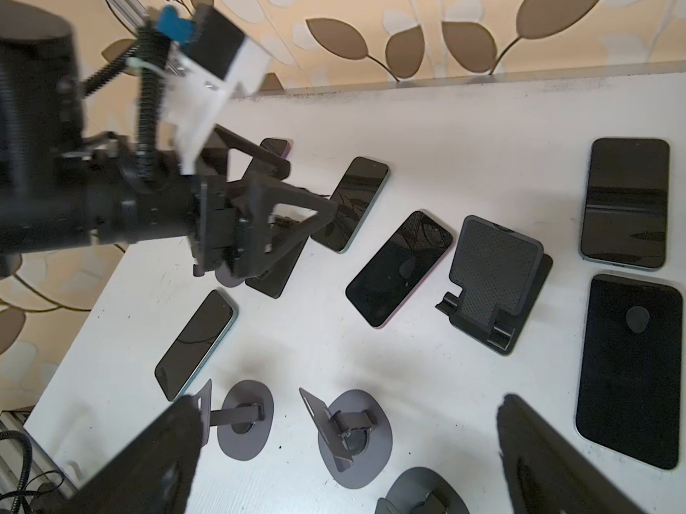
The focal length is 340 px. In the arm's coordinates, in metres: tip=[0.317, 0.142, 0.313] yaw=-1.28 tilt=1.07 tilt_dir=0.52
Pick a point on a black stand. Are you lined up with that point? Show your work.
Black stand: pixel (500, 265)
Where the gripper would land if lowered straight down: (468, 443)
Gap right in the picture ≈ 0.061 m
Gap up in the picture ≈ 0.123 m
Picture right, in the arm's axes = (cos(yaw), sin(yaw)) = (cos(-1.28), sin(-1.28)) = (0.287, -0.958)
Picture up, in the arm's axes = (-sin(yaw), cos(yaw)) = (0.958, 0.287)
Move = gap right × picture right + gap up × picture up = 0.061 × (0.287, -0.958) + 0.123 × (0.958, 0.287) = (0.135, -0.023) m
Goal = tip + move = (0.317, 0.142) + (0.135, -0.023) = (0.452, 0.119) m
Length of the move = √(0.135² + (-0.023)²) = 0.137 m
Lined up (within 0.02 m)? 0.137 ≥ 0.02, so no
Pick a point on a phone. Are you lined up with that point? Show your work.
Phone: pixel (625, 210)
Where the gripper would land if lowered straight down: (468, 443)
Gap right in the picture ≈ 0.198 m
Gap up in the picture ≈ 0.198 m
Picture right, in the arm's axes = (cos(yaw), sin(yaw)) = (cos(-1.28), sin(-1.28)) = (0.287, -0.958)
Picture up, in the arm's axes = (-sin(yaw), cos(yaw)) = (0.958, 0.287)
Move = gap right × picture right + gap up × picture up = 0.198 × (0.287, -0.958) + 0.198 × (0.958, 0.287) = (0.247, -0.133) m
Goal = tip + move = (0.317, 0.142) + (0.247, -0.133) = (0.564, 0.009) m
Length of the move = √(0.247² + (-0.133)²) = 0.281 m
Lined up (within 0.02 m)? 0.281 ≥ 0.02, so no
